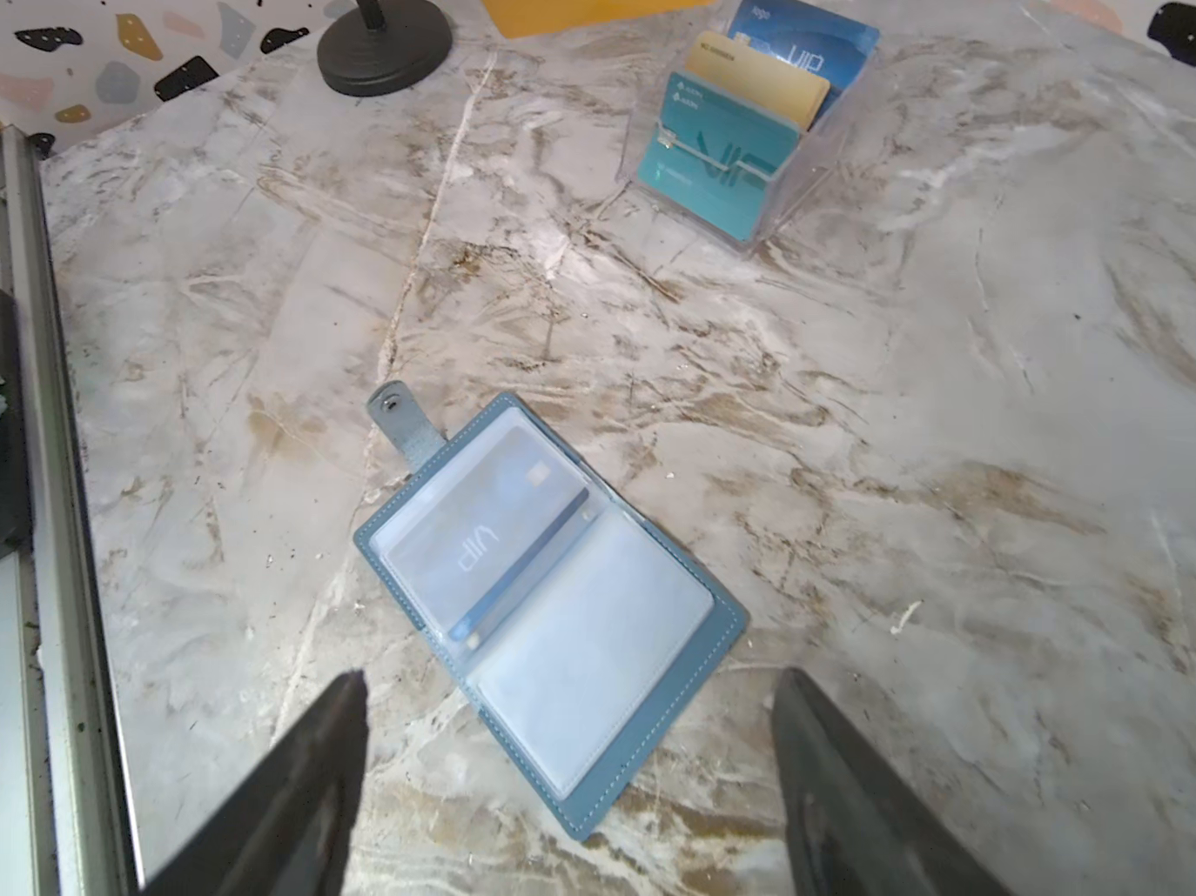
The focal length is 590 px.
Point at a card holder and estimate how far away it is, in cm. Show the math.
Position in the image: (579, 629)
Endpoints: (402, 488), (666, 728)
Span in the image = √((666 − 402)² + (728 − 488)²) = 357 px
Real span ≈ 15.5 cm
Distance = focal length × real span ÷ span in the image = 590 × 15.5 ÷ 357 = 25.6 cm
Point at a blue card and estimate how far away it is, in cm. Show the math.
Position in the image: (805, 35)
Endpoints: (734, 18), (855, 78)
Span in the image = √((855 − 734)² + (78 − 18)²) = 135 px
Real span ≈ 8.4 cm
Distance = focal length × real span ÷ span in the image = 590 × 8.4 ÷ 135 = 36.7 cm
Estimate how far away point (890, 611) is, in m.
0.244
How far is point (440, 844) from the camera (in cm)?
22.4
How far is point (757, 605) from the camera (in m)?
0.252
